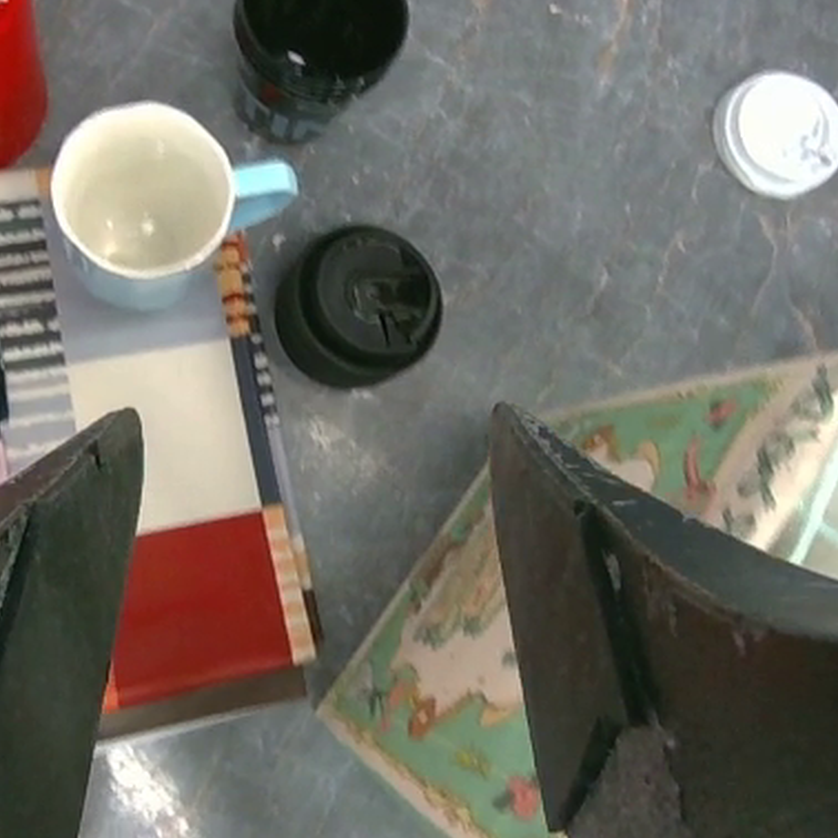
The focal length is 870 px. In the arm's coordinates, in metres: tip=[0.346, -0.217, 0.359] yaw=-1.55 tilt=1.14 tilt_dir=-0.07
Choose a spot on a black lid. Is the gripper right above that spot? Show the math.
Black lid: pixel (358, 302)
Where the gripper would land: (196, 508)
Offset right in the image ≈ 0.080 m
Offset up in the image ≈ 0.108 m
Image right, in the arm's axes = (cos(yaw), sin(yaw)) = (cos(-1.55), sin(-1.55)) = (0.021, -1.000)
Image up, in the arm's axes = (-sin(yaw), cos(yaw)) = (1.000, 0.021)
Move = offset right × image right + offset up × image up = 0.080 × (0.021, -1.000) + 0.108 × (1.000, 0.021) = (0.110, -0.078) m
Target = tip + move = (0.346, -0.217) + (0.110, -0.078) = (0.456, -0.295) m
Length of the move = √(0.110² + (-0.078)²) = 0.135 m
Lined up (within 0.02 m)? 0.135 ≥ 0.02, so no
